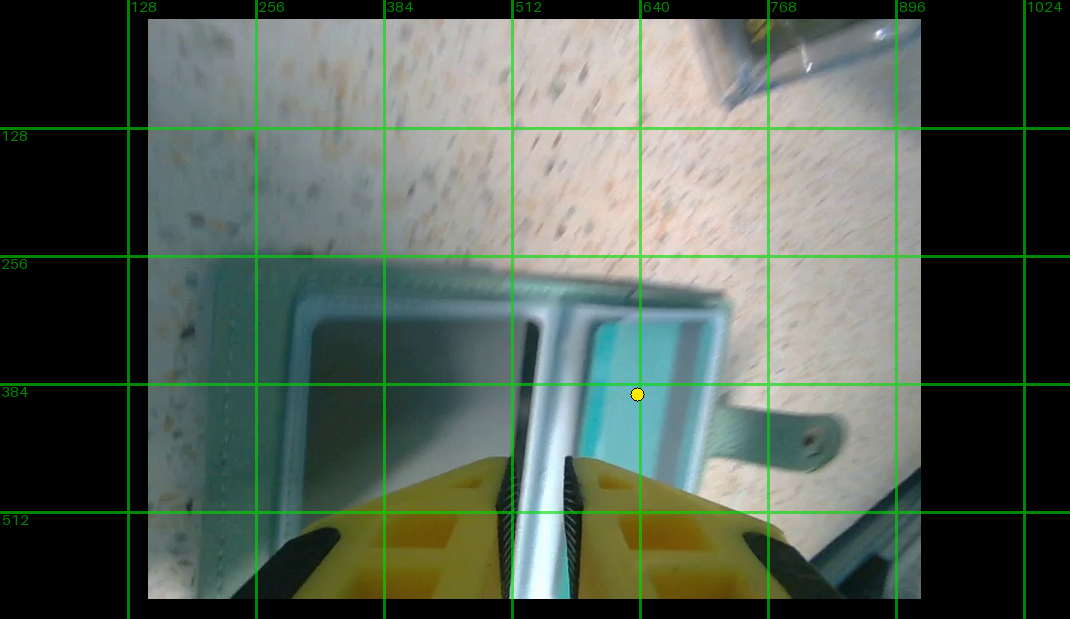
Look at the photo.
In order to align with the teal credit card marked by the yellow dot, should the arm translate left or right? right
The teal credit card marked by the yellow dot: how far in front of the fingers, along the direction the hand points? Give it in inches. 1.8
